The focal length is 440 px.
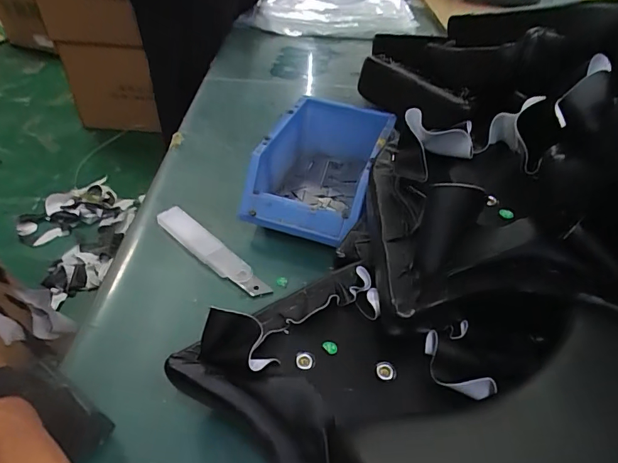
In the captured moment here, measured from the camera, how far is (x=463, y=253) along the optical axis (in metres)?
0.274

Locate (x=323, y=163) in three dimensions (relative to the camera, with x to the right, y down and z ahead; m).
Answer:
(0.018, -0.085, 0.548)

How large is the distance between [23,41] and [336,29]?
2291 mm

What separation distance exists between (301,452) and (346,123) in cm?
38.1

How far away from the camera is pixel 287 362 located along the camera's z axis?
29.1 cm

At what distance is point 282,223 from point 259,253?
41 mm

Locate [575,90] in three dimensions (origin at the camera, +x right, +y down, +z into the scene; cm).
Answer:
(16.2, -8.6, 26.6)

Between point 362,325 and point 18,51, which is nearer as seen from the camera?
point 362,325

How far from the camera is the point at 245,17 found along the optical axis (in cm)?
90.2

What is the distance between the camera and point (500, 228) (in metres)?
0.303

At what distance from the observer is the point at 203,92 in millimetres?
670

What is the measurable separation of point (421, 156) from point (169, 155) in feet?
1.134

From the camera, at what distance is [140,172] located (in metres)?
1.600

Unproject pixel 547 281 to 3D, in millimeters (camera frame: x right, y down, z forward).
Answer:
(147, 31, 271)

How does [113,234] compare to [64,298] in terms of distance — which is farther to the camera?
[113,234]

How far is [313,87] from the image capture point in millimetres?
709

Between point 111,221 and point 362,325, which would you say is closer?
point 362,325

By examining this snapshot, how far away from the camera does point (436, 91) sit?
0.442m

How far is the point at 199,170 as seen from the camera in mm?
541

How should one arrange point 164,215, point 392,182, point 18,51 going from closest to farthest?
point 392,182 < point 164,215 < point 18,51

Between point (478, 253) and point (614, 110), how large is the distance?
4.23 inches

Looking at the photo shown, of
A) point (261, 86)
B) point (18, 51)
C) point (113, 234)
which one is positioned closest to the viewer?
point (261, 86)

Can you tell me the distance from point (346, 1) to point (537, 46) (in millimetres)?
541
